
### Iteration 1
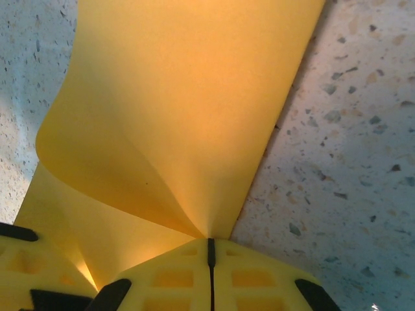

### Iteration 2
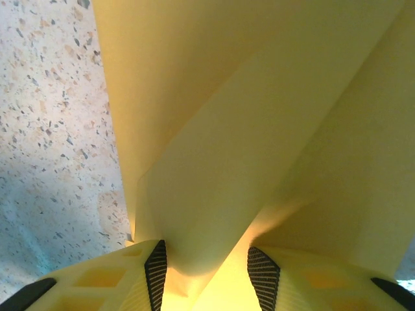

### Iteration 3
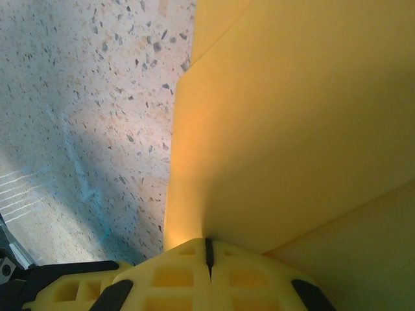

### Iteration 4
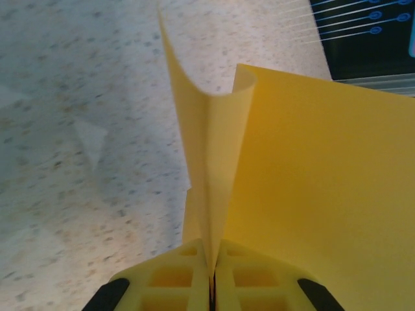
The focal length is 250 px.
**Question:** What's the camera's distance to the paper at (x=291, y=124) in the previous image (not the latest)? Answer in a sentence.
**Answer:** The camera is 5.7 cm from the paper at (x=291, y=124) in the previous image (not the latest).

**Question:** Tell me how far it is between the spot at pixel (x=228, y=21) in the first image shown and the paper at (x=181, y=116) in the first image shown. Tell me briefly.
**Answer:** ~3.3 cm

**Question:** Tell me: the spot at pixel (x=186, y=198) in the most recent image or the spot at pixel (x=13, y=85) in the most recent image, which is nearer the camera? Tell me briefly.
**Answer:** The spot at pixel (x=13, y=85) in the most recent image.

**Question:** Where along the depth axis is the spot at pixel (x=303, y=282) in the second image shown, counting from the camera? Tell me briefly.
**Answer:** Maybe 6.1 cm.

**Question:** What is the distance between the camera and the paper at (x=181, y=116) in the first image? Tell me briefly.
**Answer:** Roughly 8.8 cm from the viewpoint.

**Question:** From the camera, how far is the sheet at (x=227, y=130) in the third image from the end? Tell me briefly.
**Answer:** About 7.4 cm from the camera.

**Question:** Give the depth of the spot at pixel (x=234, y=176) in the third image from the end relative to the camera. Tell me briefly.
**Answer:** Depth: 7.9 cm.

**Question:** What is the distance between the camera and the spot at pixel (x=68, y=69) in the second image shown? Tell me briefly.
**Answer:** 9.1 cm or so.

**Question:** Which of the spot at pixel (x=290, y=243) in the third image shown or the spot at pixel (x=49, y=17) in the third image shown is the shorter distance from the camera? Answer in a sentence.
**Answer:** The spot at pixel (x=290, y=243) in the third image shown is closer.

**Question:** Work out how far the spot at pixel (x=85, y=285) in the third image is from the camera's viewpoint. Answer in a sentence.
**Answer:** The spot at pixel (x=85, y=285) in the third image sits about 11.6 cm away.

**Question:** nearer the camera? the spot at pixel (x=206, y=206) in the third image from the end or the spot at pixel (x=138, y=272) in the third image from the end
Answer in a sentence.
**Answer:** The spot at pixel (x=138, y=272) in the third image from the end is the nearer one.

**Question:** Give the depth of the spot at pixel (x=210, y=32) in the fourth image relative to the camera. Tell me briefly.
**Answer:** Estimated at 19.6 cm.

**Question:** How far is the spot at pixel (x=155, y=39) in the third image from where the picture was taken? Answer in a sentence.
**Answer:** The spot at pixel (x=155, y=39) in the third image sits about 7.5 cm away.

